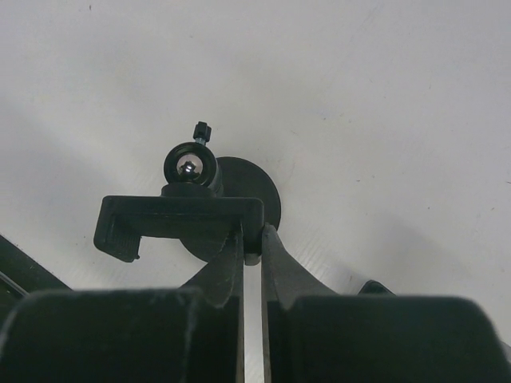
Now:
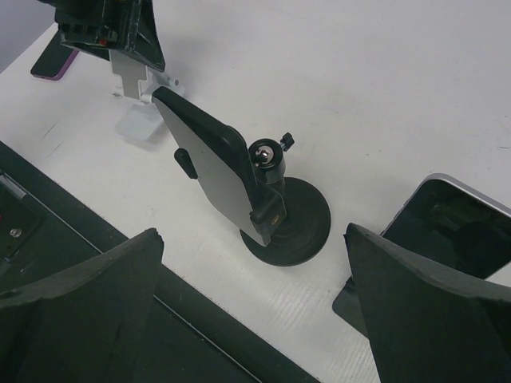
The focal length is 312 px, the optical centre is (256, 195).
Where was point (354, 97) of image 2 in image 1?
[347, 99]
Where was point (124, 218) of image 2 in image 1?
[48, 247]
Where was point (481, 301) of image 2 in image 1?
on the gripper
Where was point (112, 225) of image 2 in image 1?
[31, 256]
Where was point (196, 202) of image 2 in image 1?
hidden
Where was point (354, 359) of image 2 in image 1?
out of view
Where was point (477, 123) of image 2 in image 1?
[487, 148]
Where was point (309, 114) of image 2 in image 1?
[290, 117]
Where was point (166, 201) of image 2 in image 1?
hidden
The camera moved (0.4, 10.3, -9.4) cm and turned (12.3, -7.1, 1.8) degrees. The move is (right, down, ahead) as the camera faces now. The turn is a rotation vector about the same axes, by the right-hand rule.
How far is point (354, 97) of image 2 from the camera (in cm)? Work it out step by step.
Match in image 1: (347, 99)
Lens distortion: small
Without the rotation = (347, 99) rotated by (-12.3, 7.1, -1.8) degrees = (384, 163)
Disparity in y = 163 − 97 = 66 px
Pixels from centre = 163 − 195 = -32 px
Depth = (focal length × move down − pixels from centre × move ahead) / disparity = (312 × 10.3 − (-32) × (-9.4)) / 66 = (3213.6 − 300.8) / 66 = 2912.8 / 66 = 44.1 cm
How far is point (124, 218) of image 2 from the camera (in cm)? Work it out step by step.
Match in image 1: (48, 247)
Lens distortion: small
Without the rotation = (48, 247) rotated by (-12.3, 7.1, -1.8) degrees = (92, 319)
Disparity in y = 319 − 218 = 101 px
Pixels from centre = 319 − 195 = 124 px
Depth = (focal length × move down − pixels from centre × move ahead) / disparity = (312 × 10.3 − 124 × (-9.4)) / 101 = (3213.6 − (-1165.6)) / 101 = 4379.2 / 101 = 43.4 cm
